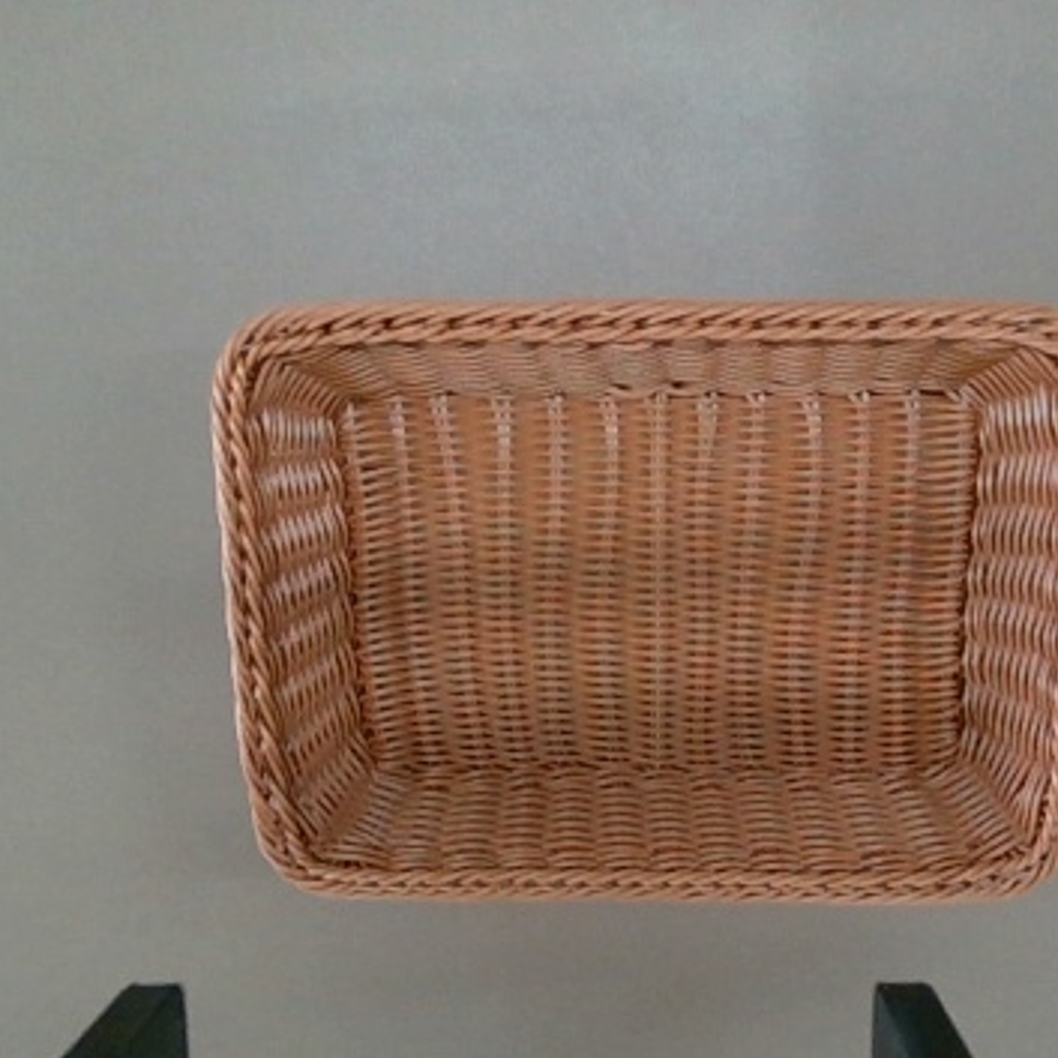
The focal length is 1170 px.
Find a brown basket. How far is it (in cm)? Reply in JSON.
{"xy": [633, 600], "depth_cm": 51.4}
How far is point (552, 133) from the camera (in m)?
0.477
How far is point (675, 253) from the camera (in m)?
0.486
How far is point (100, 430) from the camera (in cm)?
50.7
